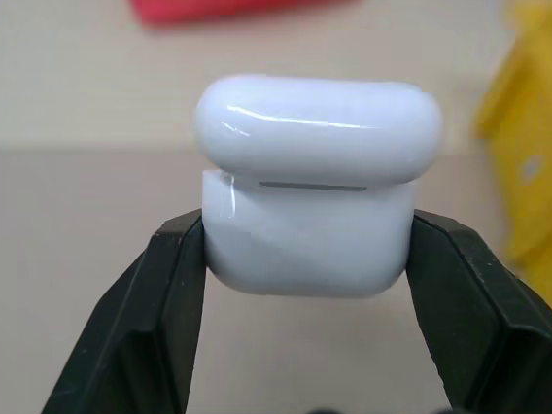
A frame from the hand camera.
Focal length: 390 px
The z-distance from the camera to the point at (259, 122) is 7.3 cm.
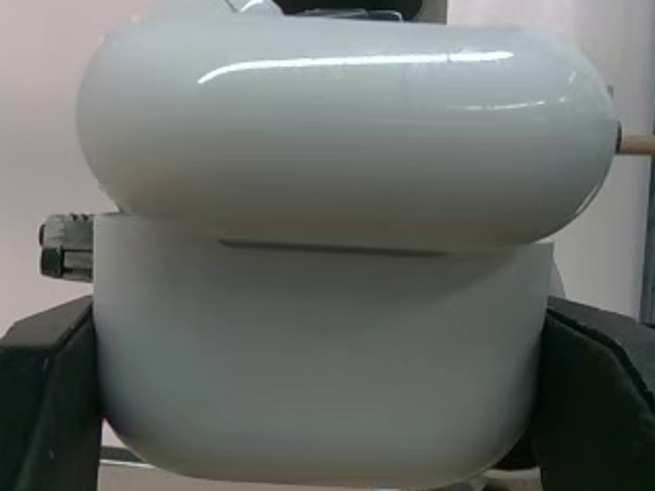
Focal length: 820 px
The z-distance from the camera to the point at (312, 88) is 7.1 cm.
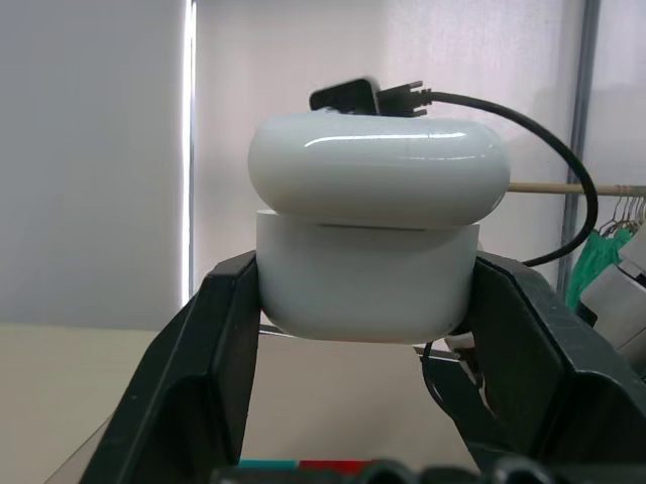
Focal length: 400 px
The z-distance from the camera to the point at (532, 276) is 7.8 cm.
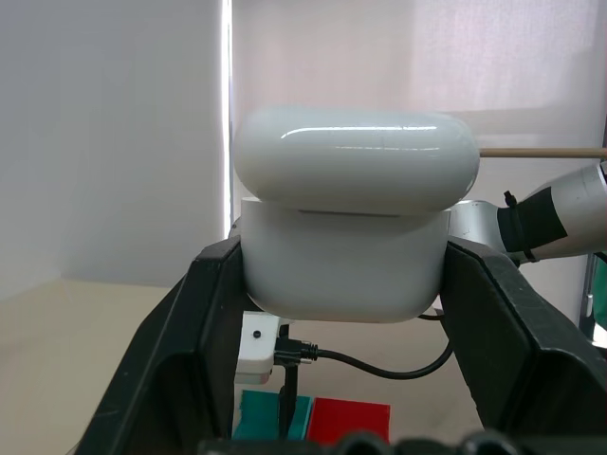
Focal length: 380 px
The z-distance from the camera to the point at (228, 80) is 89.7 cm.
